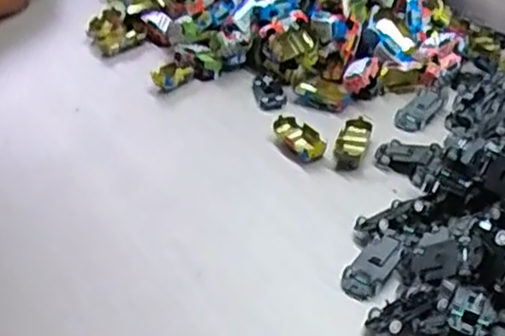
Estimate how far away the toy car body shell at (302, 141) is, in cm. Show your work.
Opposite edges: (276, 118), (321, 157)
Real span ≈ 5.7 cm
Apparent span = √((321 - 276)² + (157 - 118)²) = 60 px
Focal length ≈ 690 px
Distance = focal length · real span / apparent span = 690 · 5.7 / 60 = 65.5 cm
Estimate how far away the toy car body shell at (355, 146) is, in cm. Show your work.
Opposite edges: (362, 116), (339, 170)
Real span ≈ 5.5 cm
Apparent span = √((362 - 339)² + (170 - 116)²) = 59 px
Distance = focal length · real span / apparent span = 690 · 5.5 / 59 = 64.3 cm
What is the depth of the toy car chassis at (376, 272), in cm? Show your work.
Opposite edges: (395, 238), (349, 296)
Real span ≈ 5.6 cm
Apparent span = √((395 - 349)² + (296 - 238)²) = 74 px
Distance = focal length · real span / apparent span = 690 · 5.6 / 74 = 52.2 cm
